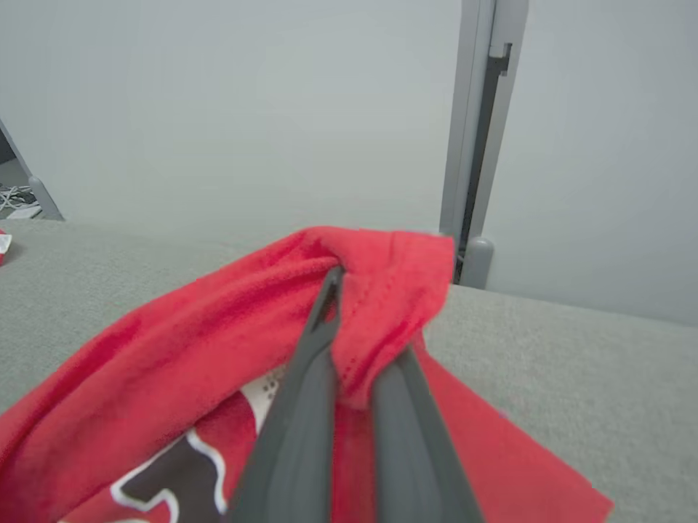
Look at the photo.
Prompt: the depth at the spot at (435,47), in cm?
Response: around 41.0 centimeters

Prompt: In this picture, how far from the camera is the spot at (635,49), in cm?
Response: around 34.0 centimeters

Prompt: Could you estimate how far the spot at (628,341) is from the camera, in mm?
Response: around 235 millimeters

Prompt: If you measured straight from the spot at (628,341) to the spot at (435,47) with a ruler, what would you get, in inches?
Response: around 14.4 inches

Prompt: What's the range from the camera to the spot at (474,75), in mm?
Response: around 416 millimeters

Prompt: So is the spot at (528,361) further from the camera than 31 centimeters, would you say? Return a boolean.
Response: false

